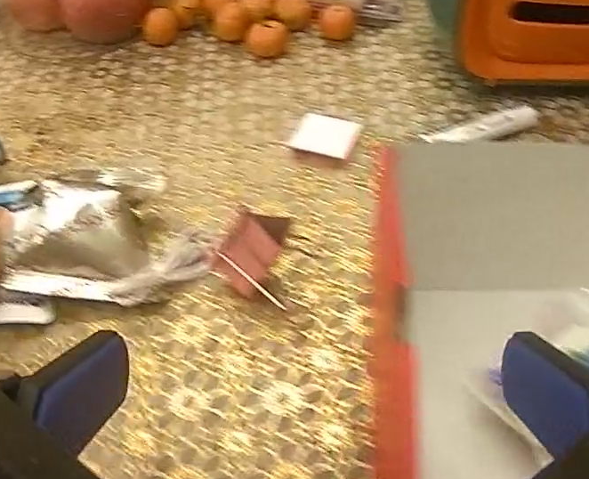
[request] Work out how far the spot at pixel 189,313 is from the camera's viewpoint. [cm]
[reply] Roughly 37.6 cm.
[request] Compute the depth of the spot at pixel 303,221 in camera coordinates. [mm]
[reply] The spot at pixel 303,221 sits about 426 mm away.
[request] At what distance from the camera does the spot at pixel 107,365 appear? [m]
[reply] 0.117 m.
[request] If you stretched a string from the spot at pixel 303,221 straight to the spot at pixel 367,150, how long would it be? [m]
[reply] Roughly 0.085 m.
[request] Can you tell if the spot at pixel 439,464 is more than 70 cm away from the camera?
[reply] no
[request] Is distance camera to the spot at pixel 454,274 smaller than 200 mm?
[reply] no
